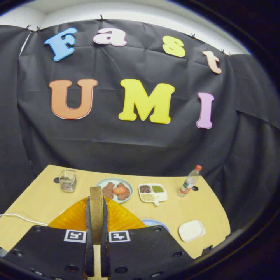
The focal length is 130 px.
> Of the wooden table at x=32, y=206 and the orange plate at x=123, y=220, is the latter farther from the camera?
No.
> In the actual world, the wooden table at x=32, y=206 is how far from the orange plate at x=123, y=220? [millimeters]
Roughly 564 mm.
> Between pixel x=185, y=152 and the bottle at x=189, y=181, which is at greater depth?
Pixel x=185, y=152 is the farther one.
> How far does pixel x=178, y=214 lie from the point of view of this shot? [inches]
It's about 19.3 in away.
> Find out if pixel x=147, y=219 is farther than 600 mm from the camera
No.
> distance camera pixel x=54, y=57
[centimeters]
Around 52.8 cm.
